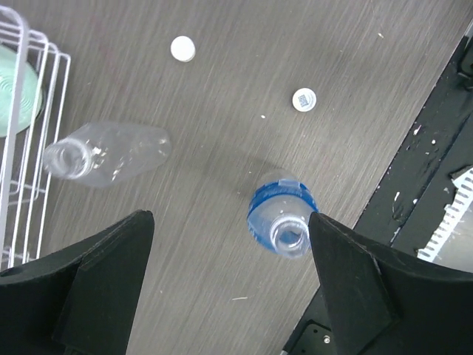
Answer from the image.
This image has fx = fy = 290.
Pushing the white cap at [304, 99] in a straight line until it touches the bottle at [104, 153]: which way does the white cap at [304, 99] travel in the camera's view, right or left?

left

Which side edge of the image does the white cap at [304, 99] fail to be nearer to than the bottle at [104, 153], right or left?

left

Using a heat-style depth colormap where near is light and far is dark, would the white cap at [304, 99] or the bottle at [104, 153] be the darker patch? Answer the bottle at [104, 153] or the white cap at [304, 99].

the white cap

